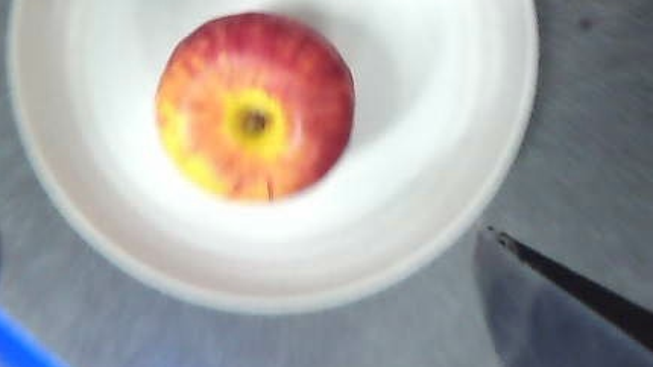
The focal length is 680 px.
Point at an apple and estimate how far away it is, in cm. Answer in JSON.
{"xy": [255, 94], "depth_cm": 22.2}
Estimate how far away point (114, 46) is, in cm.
29.3
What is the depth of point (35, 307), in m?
0.301
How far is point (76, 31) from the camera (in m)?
0.292
